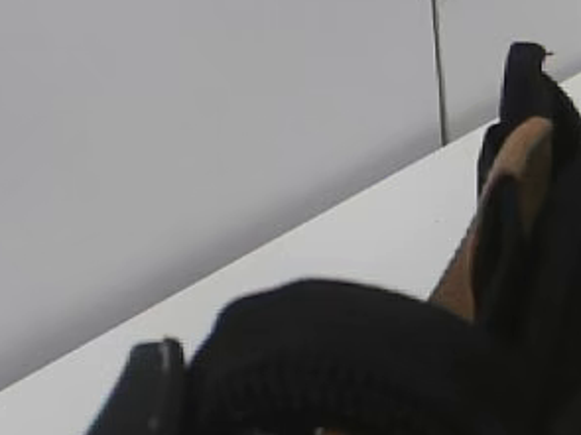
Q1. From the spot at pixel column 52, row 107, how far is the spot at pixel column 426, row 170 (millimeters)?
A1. 246 millimeters.

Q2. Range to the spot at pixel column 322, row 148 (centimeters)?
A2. 57.4 centimeters.

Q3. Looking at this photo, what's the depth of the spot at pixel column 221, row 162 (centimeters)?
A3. 53.4 centimeters.

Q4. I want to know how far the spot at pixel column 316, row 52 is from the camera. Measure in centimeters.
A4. 53.8 centimeters.

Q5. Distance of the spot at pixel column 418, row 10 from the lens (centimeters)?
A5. 56.7 centimeters.

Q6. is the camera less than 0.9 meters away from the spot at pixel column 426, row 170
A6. Yes.

